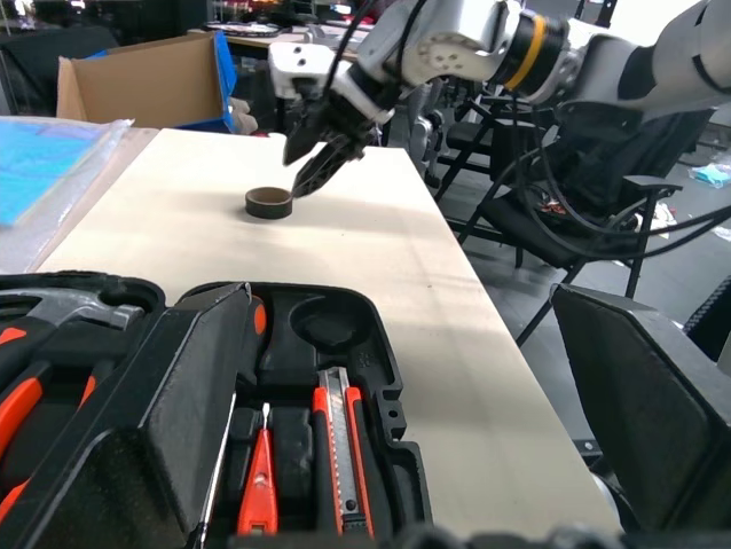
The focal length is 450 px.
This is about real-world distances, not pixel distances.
Point (584, 366) from point (649, 87), distance? No need to be exact. Answer: 31 centimetres
Point (654, 335) from point (142, 165), distance? No need to be exact. Answer: 61 centimetres
Point (41, 384) from point (579, 485), distance? No need to be exact. Answer: 30 centimetres
Camera distance of point (143, 222)? No need to be exact. Answer: 45 centimetres
Let me know whether point (649, 87) is farther from the camera than 10 centimetres. Reply YES or NO. Answer: YES
What's the z-distance of point (579, 485) from the camera? No need to be exact. Answer: 25 centimetres
From this vantage point, how far off is point (142, 165)? No need to be exact. Answer: 57 centimetres
